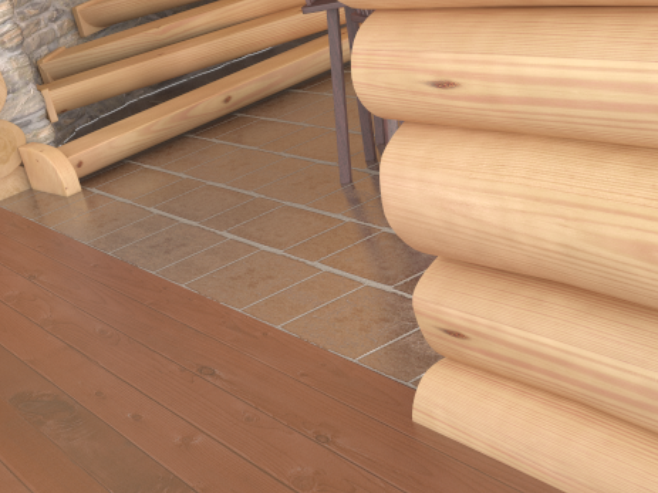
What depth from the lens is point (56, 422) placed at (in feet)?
14.3

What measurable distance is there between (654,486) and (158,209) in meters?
3.98

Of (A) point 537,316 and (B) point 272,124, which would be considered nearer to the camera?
(A) point 537,316

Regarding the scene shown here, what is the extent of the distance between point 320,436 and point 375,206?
2.06 meters

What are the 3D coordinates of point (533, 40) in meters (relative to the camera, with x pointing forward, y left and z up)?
(2.91, -0.45, 0.45)

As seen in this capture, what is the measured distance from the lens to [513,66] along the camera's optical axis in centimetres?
295

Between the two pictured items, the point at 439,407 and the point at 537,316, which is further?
the point at 439,407

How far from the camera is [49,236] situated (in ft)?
21.6

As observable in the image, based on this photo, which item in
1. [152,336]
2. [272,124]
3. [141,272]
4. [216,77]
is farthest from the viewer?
[216,77]

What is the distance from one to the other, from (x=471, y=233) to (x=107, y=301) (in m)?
2.53

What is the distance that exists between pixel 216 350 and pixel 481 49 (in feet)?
6.37

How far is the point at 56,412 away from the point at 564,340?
2.05 m

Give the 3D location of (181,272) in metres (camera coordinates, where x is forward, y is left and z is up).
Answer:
(5.54, 0.65, -0.11)

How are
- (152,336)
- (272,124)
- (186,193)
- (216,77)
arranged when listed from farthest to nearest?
(216,77) > (272,124) > (186,193) > (152,336)

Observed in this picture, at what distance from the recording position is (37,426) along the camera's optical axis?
437 cm

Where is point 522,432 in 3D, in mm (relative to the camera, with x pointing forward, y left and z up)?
(3387, -512, -496)

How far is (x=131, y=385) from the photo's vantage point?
14.8 feet

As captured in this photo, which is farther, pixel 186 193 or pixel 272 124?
pixel 272 124

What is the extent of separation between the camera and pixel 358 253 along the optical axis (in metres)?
5.21

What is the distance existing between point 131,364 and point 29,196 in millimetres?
3075

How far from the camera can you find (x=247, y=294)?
508 cm

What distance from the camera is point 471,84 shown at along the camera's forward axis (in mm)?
3088

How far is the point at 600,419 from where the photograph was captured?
3.22 metres
